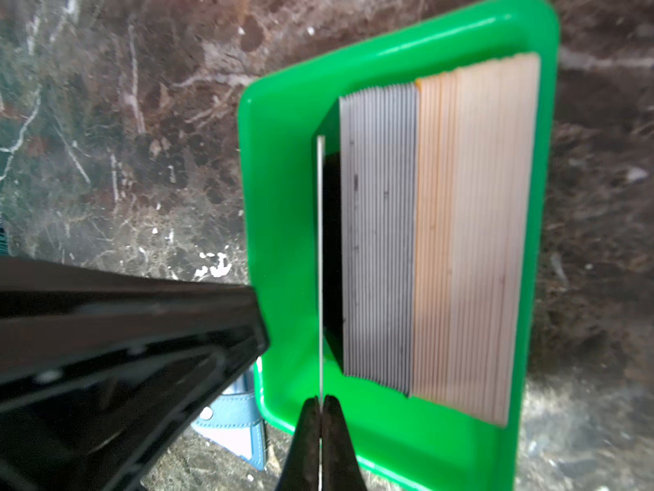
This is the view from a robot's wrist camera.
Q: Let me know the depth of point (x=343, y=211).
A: Point (x=343, y=211) sits 0.087 m from the camera.
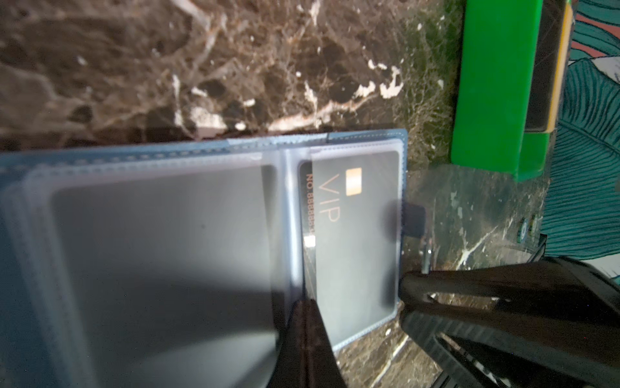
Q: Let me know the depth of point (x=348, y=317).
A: Point (x=348, y=317) sits 0.112 m from the camera.
